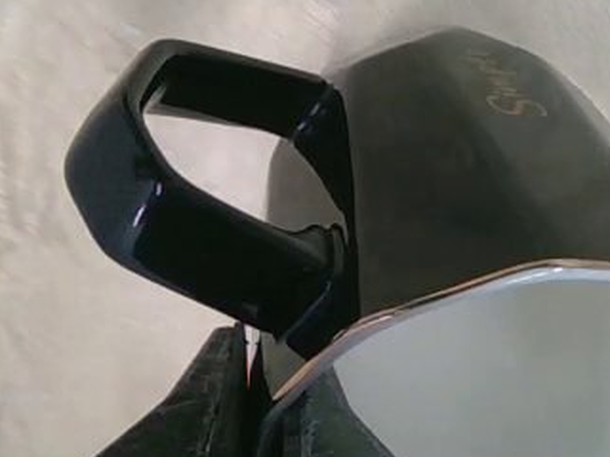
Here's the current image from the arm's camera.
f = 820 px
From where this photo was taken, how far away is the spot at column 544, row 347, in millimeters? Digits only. 154
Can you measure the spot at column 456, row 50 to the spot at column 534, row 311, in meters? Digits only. 0.052
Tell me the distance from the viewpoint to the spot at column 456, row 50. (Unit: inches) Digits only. 6.1
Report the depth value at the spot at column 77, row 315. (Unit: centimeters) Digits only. 26.4
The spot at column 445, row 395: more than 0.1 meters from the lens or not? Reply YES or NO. YES
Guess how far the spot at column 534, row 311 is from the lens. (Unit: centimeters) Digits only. 15.4
